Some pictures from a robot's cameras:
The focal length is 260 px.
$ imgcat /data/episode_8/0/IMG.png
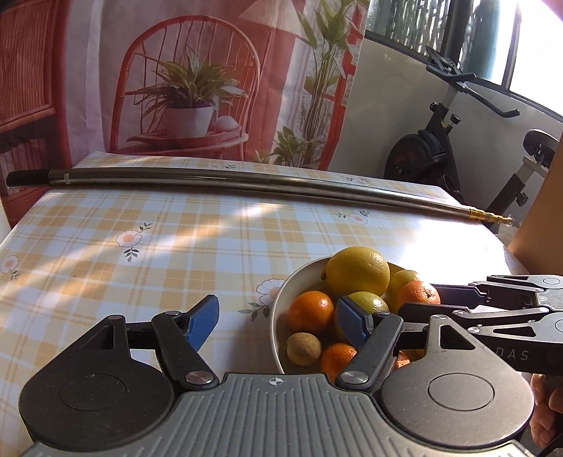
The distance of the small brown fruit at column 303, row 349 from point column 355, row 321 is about 71 mm.
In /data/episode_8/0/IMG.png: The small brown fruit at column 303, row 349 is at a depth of 174 mm.
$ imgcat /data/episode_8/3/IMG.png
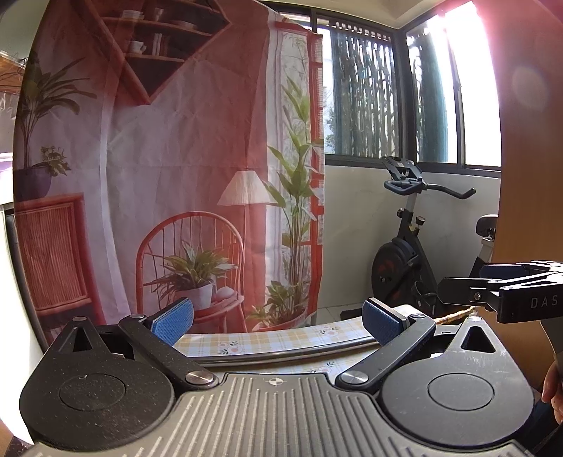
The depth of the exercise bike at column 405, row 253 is 1349 mm.
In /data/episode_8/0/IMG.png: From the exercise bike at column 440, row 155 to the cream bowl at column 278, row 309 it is 1224 mm.
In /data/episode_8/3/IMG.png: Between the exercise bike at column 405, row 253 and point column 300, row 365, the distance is 1051 mm.
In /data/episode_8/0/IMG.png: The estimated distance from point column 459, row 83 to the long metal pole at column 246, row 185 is 1204 mm.
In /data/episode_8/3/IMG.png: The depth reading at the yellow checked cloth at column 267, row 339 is 671 mm.
